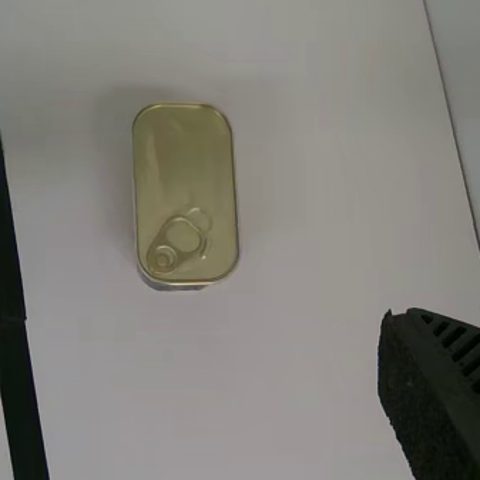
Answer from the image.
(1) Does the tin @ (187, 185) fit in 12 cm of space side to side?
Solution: yes
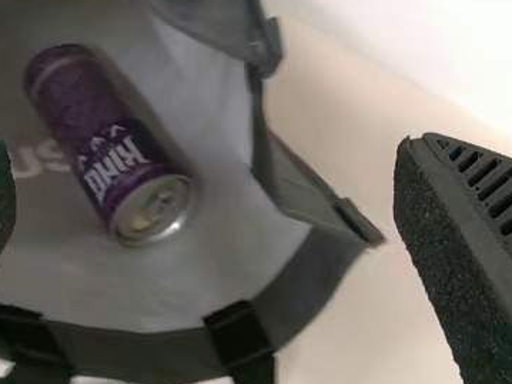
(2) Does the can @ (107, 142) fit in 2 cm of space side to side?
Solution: no
